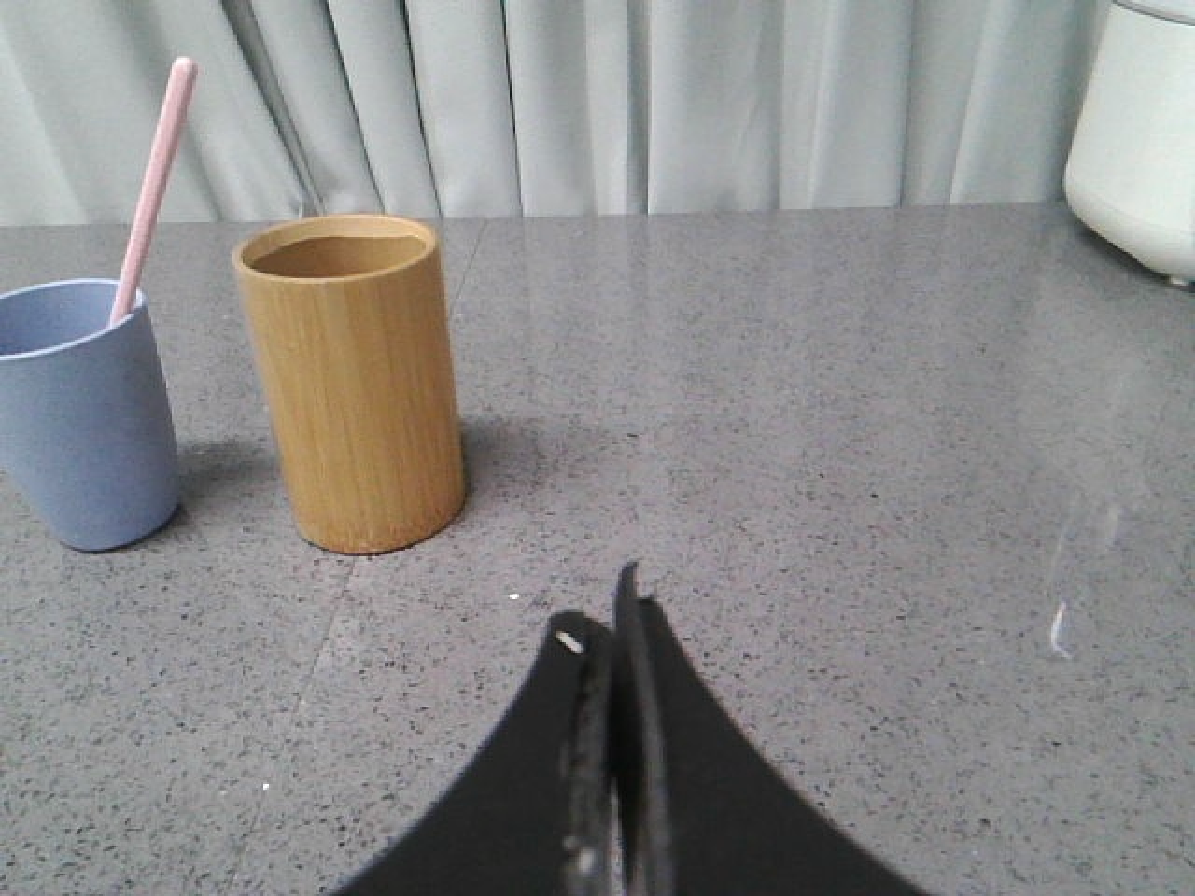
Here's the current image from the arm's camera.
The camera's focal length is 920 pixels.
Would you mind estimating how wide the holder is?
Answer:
7.9 centimeters.
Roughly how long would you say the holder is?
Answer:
14.9 centimeters.
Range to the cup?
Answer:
37.6 centimeters.
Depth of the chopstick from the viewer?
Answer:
35.9 centimeters.
